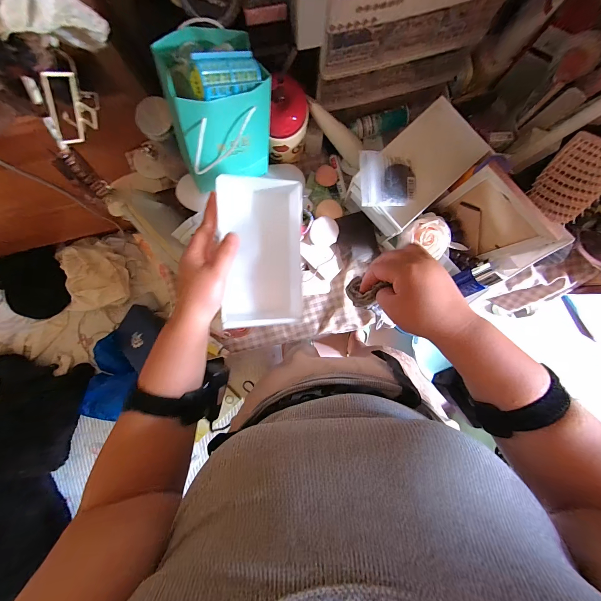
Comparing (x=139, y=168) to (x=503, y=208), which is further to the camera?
(x=139, y=168)

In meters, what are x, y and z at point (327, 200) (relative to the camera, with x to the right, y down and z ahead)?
(0.049, -0.183, 0.498)

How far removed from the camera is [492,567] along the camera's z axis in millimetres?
144

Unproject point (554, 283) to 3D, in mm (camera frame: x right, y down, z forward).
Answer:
(485, -32, 520)

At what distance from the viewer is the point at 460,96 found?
0.484 meters

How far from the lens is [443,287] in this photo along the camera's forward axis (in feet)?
0.896

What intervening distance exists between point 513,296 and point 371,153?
0.440 meters

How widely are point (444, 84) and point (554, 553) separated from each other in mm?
622

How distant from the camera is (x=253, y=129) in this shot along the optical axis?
35.2cm

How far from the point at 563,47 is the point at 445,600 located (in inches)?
23.51

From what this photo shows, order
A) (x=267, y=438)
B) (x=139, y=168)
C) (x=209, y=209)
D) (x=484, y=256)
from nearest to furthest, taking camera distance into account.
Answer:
(x=267, y=438), (x=209, y=209), (x=484, y=256), (x=139, y=168)

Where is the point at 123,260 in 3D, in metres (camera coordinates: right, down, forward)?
(-0.552, -0.124, 0.850)

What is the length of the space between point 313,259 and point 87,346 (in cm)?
80.0

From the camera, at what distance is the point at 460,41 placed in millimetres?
377

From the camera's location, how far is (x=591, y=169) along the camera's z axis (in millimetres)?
306

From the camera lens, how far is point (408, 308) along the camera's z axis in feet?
0.898

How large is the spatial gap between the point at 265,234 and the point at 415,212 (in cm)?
22.6

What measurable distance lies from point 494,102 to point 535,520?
1.942 ft

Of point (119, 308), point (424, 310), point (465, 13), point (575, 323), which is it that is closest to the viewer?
point (424, 310)

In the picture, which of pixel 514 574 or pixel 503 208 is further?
pixel 503 208

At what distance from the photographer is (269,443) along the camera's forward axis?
21.7 centimetres

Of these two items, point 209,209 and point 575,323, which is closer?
point 209,209

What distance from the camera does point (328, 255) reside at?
1.625 ft
